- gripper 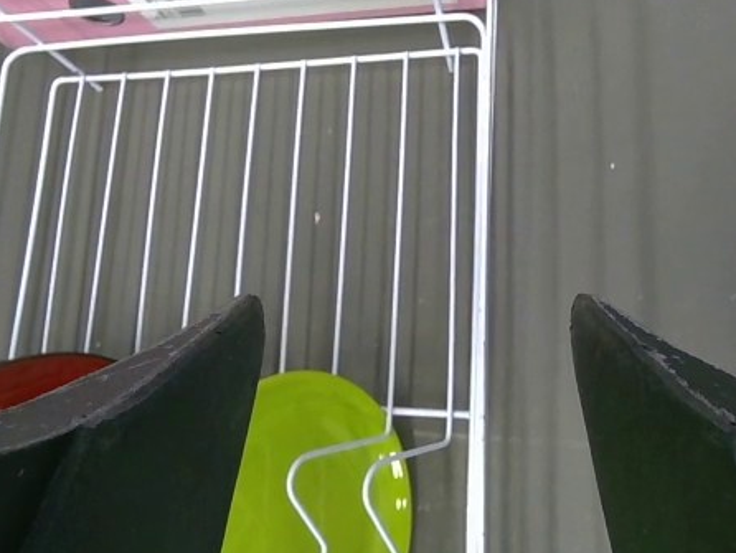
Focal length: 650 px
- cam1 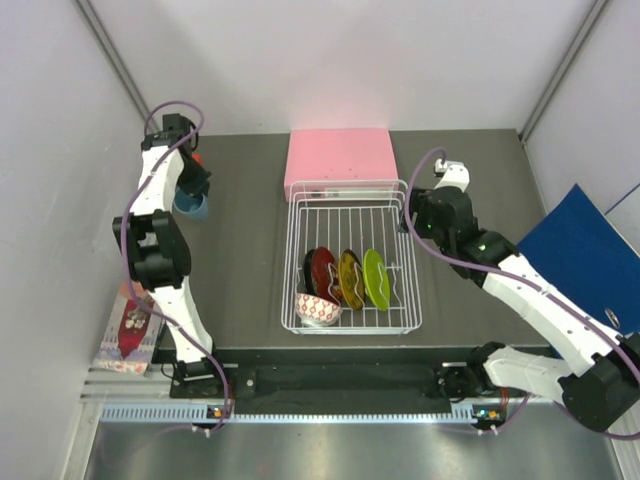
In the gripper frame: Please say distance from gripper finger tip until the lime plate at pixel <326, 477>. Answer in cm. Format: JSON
{"result_cm": 17.2}

